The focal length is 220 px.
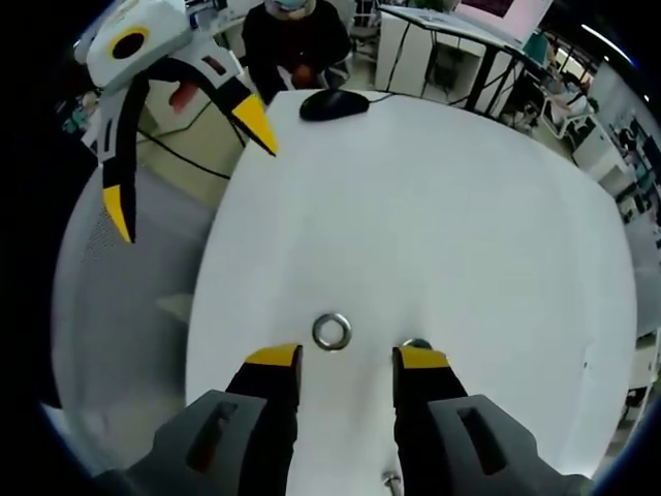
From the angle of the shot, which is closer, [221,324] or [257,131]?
[257,131]

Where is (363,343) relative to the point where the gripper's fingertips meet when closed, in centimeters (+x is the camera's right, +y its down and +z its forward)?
(1.8, 1.8, 5.6)

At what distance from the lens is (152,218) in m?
0.160

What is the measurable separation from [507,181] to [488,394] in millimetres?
290

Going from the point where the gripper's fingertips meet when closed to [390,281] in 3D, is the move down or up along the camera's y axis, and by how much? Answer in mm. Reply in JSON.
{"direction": "up", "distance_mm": 35}

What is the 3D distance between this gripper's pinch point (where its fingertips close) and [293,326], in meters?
0.077

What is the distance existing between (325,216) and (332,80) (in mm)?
988

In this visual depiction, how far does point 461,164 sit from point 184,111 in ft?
7.611

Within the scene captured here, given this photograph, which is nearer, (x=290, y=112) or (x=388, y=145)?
(x=388, y=145)

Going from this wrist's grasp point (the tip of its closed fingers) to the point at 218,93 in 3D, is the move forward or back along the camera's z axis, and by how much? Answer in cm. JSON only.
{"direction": "back", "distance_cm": 2.5}

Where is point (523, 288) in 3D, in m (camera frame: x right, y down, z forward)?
(0.221, 0.043, 0.191)

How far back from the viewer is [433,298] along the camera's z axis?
0.635 feet

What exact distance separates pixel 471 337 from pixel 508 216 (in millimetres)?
170

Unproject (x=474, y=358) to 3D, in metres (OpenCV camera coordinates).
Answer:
(0.136, 0.105, 0.169)

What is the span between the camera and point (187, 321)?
20.0 cm

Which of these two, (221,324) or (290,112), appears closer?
(221,324)

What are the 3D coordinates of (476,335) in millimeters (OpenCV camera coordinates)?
(139, 83, 177)

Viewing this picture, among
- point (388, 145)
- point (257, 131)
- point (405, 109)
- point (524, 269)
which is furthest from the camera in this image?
point (405, 109)

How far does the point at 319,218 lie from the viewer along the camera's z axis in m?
0.226

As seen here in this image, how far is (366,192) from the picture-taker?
0.236 metres

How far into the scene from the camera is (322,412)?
0.158m

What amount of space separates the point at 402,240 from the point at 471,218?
97 millimetres

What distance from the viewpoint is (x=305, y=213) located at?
0.228 m

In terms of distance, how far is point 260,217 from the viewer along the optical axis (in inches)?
8.98

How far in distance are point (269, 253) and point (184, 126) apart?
7.109ft

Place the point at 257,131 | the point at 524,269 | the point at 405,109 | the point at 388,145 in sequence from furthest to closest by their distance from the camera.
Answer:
the point at 405,109 → the point at 388,145 → the point at 524,269 → the point at 257,131

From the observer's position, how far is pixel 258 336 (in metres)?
0.184
